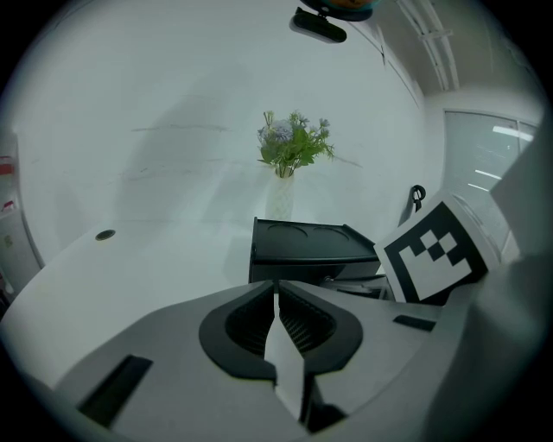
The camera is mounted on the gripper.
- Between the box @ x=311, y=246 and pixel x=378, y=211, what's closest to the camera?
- The box @ x=311, y=246 is nearer the lens.
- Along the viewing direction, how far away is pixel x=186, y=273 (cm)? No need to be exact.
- About 21 cm.
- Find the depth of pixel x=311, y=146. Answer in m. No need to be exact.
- That's 0.24 m.
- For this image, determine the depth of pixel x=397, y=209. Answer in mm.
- I'd estimate 932 mm.
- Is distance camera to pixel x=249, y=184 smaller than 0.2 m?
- No
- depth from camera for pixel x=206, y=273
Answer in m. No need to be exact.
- It's about 0.22 m away.
